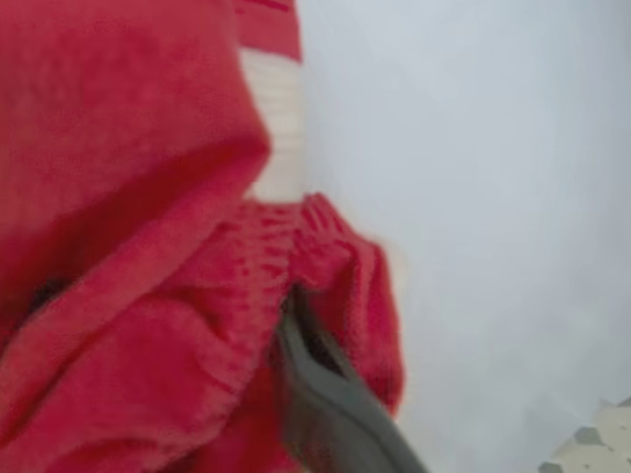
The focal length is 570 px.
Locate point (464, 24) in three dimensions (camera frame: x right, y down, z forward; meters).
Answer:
(0.030, -0.045, 0.134)

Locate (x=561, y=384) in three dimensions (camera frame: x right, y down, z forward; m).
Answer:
(0.057, 0.036, 0.154)

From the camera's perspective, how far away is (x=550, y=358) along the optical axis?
0.152 meters

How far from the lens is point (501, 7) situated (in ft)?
0.444

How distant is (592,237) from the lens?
0.159 m

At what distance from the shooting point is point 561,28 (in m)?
0.142

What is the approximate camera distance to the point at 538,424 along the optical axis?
150mm

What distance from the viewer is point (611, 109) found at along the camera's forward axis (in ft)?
0.529

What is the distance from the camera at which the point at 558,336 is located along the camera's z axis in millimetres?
154

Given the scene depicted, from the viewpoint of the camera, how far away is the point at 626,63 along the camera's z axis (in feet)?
0.482

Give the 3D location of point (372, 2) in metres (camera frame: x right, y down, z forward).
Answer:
(0.011, -0.049, 0.128)

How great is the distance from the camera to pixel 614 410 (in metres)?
0.147
